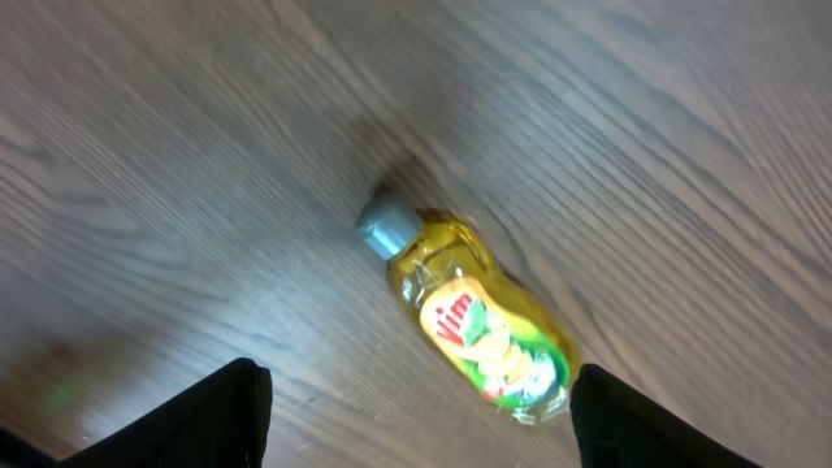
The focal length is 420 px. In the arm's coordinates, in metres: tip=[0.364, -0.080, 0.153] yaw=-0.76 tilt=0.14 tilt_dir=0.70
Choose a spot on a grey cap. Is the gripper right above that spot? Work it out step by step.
Grey cap: pixel (388, 222)
Spot straight below the gripper: (412, 221)
Offset right in the image ~ -0.013 m
Offset up in the image ~ 0.000 m
Image right, in the arm's axes = (cos(yaw), sin(yaw)) = (cos(-0.76), sin(-0.76)) = (0.725, -0.689)
Image up, in the arm's axes = (-sin(yaw), cos(yaw)) = (0.689, 0.725)
Move = offset right * image right + offset up * image up = -0.013 * (0.725, -0.689) + 0.000 * (0.689, 0.725) = (-0.009, 0.009) m
Target = tip + move = (0.364, -0.080) + (-0.009, 0.009) = (0.355, -0.071) m
Distance to move = sqrt((-0.009)**2 + 0.009**2) = 0.013 m
Lined up (within 0.02 m)? 0.013 < 0.02, so yes
